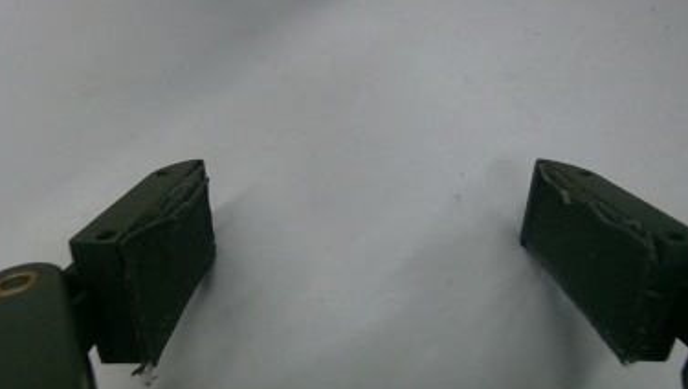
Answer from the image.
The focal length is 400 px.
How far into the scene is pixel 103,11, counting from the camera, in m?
Roughly 0.139 meters.
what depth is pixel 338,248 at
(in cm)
Roughly 10.2 centimeters.
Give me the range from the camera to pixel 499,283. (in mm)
Roughly 99 millimeters.
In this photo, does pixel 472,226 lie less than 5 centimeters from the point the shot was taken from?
Nope.
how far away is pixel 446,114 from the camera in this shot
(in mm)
Roughly 120 millimeters.
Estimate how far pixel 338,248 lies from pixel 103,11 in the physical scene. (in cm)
Roughly 12.1 centimeters.
